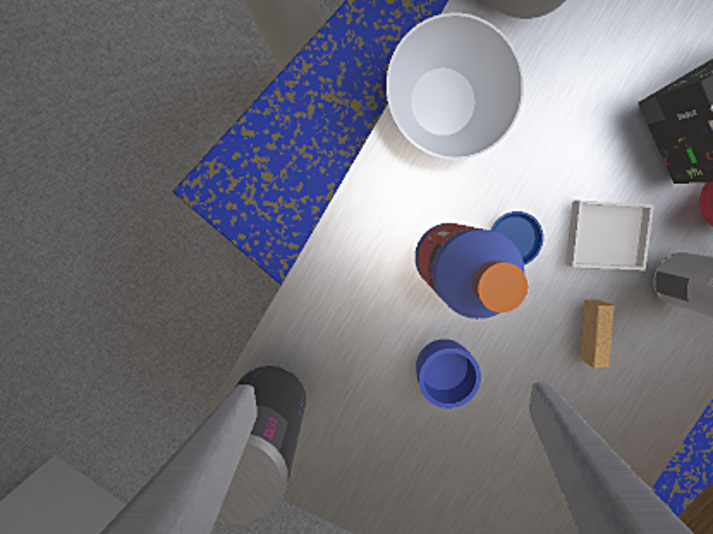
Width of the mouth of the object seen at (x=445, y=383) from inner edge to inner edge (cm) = 5
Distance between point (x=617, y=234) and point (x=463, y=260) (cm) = 21
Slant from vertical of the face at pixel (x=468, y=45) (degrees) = 28
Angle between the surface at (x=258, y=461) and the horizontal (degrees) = 1
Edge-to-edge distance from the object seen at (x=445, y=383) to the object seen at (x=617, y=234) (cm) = 12
